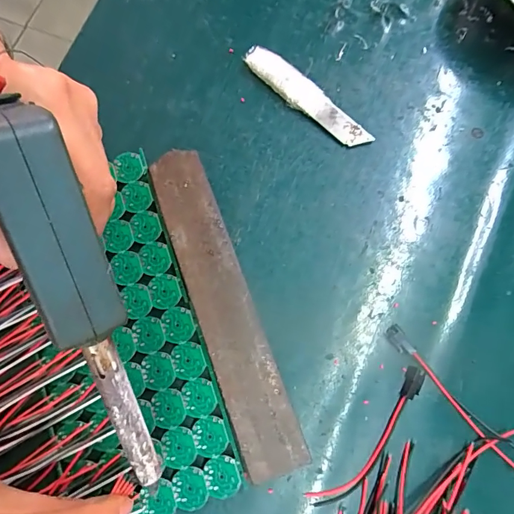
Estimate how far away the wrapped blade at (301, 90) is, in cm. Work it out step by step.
Opposite edges: (250, 48), (359, 145)
True size ≈ 10.3 cm
Size in pixels = √((359 - 250)² + (145 - 48)²) = 146 px
Focal length ≈ 400 px
Depth = focal length × true size / size in pixels = 400 × 10.3 / 146 = 28.2 cm
